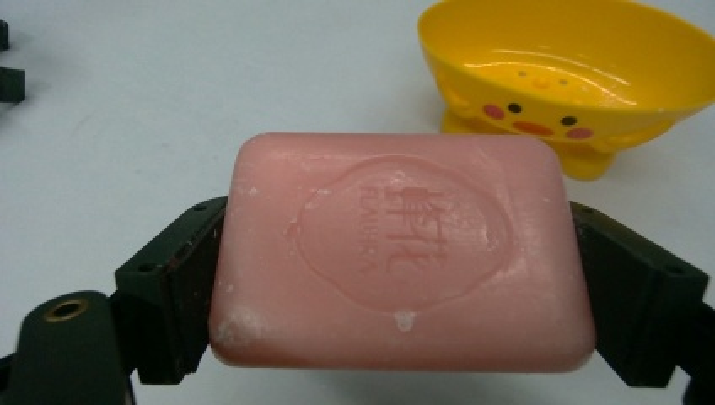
Estimate the distance that separates the pink soap bar at x=400, y=253 and pixel x=27, y=88. Give it in cm. No need to be exact. Leave out the unit. Answer: 33
Which one is more in the foreground, the pink soap bar at x=400, y=253 or pixel x=387, y=48? Answer: pink soap bar at x=400, y=253
Given 3.7 centimeters, is pixel x=260, y=211 nearer the camera than that? Answer: No.
Give me the range from the camera to pixel x=478, y=250. Give it in cm. No need to be exact. Leave out the unit. Answer: 7
What distance is pixel x=27, y=88 from the camera at in cm? No need to be exact. Leave out the unit. Answer: 27
Who's closer to the camera, pixel x=542, y=70 or pixel x=194, y=350? Answer: pixel x=194, y=350
